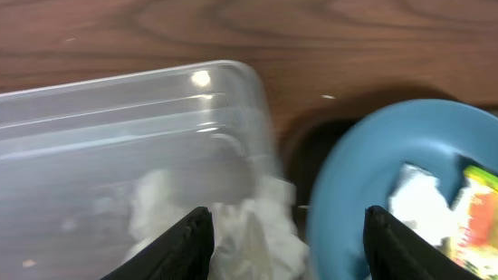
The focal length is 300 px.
What advance is still needed to bring the fingertips level with the light blue cup (m)? Answer in JSON. Answer: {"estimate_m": 0.150}
How far must the arm move sideways so the gripper is aligned with the light blue cup (m)? Answer in JSON. Positive means left. Answer: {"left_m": -0.121}
